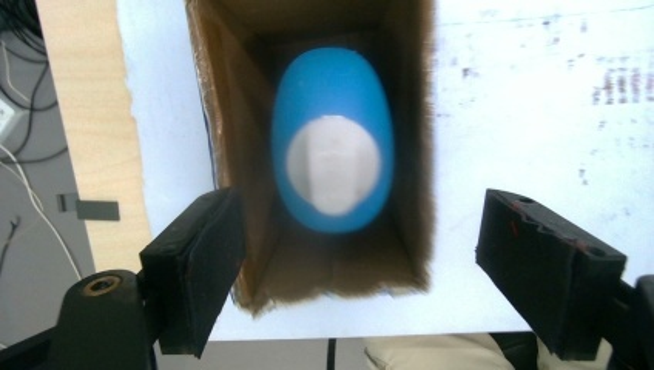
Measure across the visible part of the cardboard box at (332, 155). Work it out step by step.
True size: about 9.6 cm
Opposite edges: (214, 157), (430, 155)
Size in the image = sqrt((430 - 214)^2 + (157 - 155)^2) = 216 px
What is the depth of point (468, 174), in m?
0.304
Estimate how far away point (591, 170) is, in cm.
30.1
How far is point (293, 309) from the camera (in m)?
0.337
